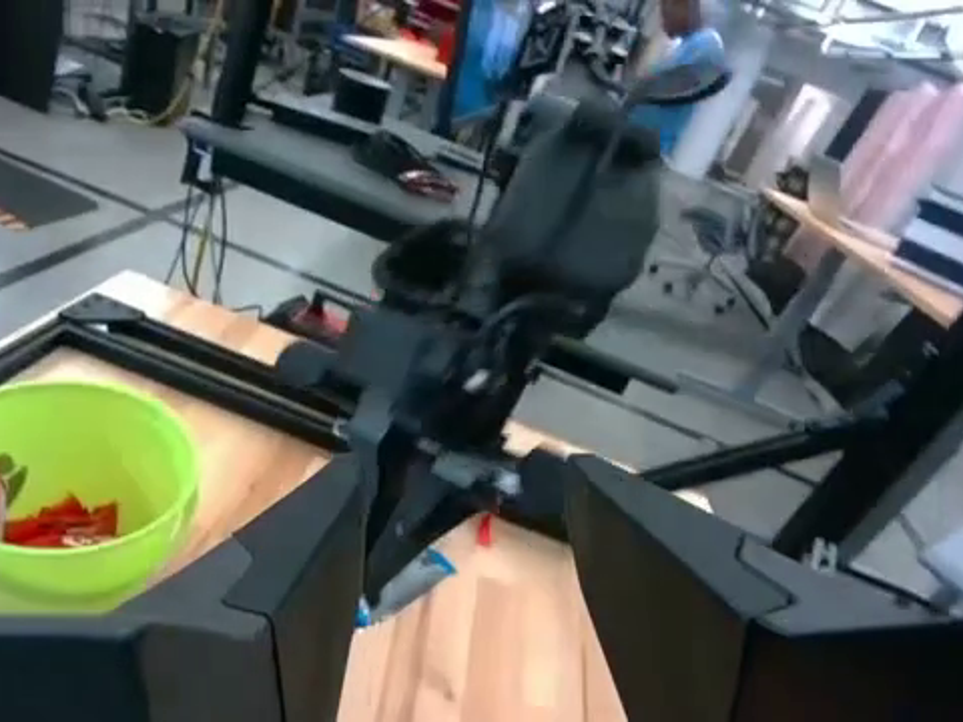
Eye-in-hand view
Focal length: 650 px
Which way should I jog the tool to line it up with the bucket at (97,440), left or right? Answer in a sentence. Pretty sure it's left.
Report the distance the bucket at (97,440) lies ahead of the fingertips along the gripper's heading. (in cm) Tell me briefly. Around 29.9 cm forward.
